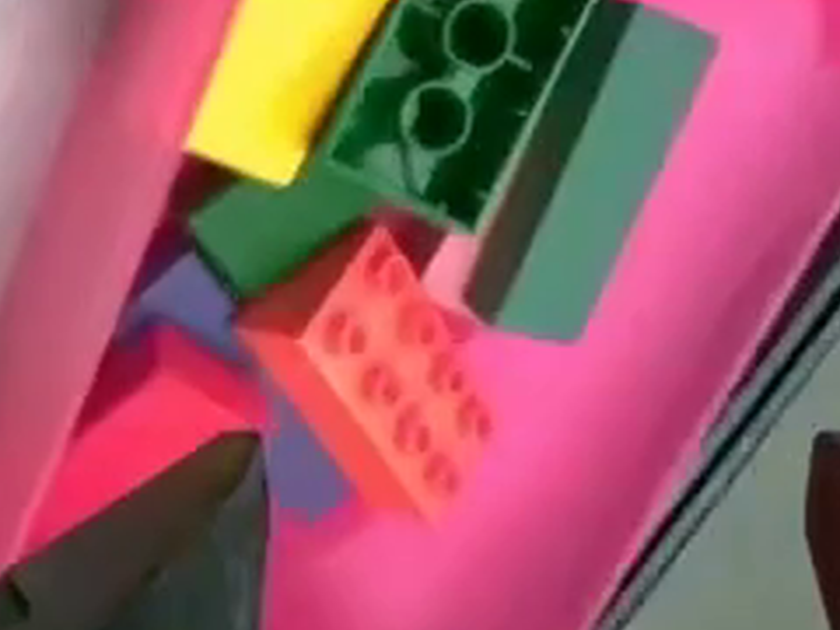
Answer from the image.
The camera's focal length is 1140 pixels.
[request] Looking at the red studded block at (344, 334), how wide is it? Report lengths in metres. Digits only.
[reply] 0.035
